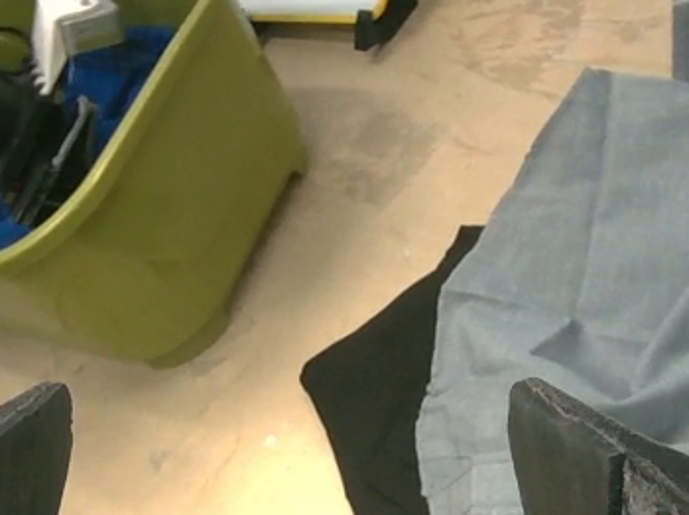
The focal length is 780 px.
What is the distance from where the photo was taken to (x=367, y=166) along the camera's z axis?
1.898 ft

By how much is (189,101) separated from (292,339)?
0.165 meters

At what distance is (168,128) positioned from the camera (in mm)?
444

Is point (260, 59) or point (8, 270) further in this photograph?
point (260, 59)

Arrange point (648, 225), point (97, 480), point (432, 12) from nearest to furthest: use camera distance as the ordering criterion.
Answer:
point (648, 225) → point (97, 480) → point (432, 12)

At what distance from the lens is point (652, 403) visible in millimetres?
331

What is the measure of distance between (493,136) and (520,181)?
0.129 metres

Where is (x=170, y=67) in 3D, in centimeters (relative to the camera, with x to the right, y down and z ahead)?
(-9.9, -10.7, 44.0)

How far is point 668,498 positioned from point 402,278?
1.361ft

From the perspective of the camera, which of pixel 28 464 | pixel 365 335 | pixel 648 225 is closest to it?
pixel 28 464

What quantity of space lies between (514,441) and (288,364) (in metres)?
0.359

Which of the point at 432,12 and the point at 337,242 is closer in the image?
the point at 337,242

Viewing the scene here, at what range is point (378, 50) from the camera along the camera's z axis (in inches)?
25.76

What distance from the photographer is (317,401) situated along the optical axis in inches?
17.95

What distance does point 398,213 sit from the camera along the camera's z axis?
537 millimetres

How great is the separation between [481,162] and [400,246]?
8.1 centimetres

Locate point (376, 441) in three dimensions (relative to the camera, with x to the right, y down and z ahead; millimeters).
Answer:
(17, 101, 419)

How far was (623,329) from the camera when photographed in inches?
14.93

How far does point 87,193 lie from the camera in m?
0.395

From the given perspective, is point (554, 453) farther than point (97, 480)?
No

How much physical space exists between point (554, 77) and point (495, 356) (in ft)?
0.832

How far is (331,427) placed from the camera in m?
0.443

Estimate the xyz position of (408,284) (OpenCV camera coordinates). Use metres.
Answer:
(0.040, 0.017, 0.498)
